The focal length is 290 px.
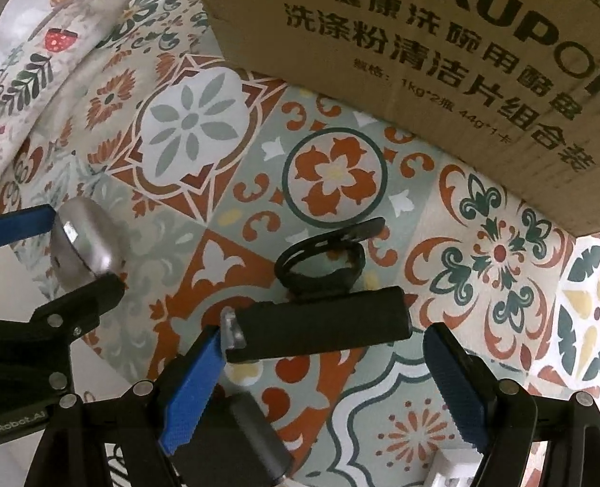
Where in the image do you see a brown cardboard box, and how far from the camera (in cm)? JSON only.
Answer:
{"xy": [439, 30], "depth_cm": 6.7}

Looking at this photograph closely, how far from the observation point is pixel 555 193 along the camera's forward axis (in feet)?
0.32

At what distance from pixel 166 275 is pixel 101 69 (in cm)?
20.7

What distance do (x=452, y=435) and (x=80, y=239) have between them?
0.21m

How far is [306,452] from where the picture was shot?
11.8cm

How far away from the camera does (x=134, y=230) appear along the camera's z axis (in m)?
0.15

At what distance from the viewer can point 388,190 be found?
134mm

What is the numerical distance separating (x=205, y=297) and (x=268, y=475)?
87 millimetres

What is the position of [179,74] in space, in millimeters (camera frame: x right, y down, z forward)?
(-84, -114, 164)

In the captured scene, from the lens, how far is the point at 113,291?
12.1cm

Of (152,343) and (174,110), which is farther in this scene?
(174,110)

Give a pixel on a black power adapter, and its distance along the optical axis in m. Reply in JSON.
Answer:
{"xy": [234, 442], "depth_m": 0.097}

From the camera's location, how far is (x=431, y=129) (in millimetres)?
122

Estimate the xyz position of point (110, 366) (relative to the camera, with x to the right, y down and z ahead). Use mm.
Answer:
(-114, 71, 137)

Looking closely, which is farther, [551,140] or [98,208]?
[98,208]

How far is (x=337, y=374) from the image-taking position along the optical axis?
12.3cm

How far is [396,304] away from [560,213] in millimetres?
107

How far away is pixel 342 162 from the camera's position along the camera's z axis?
13.9 centimetres

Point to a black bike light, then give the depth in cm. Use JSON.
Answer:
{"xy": [320, 327], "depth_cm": 10.1}

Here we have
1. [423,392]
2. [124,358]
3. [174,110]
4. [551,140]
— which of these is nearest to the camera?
[551,140]
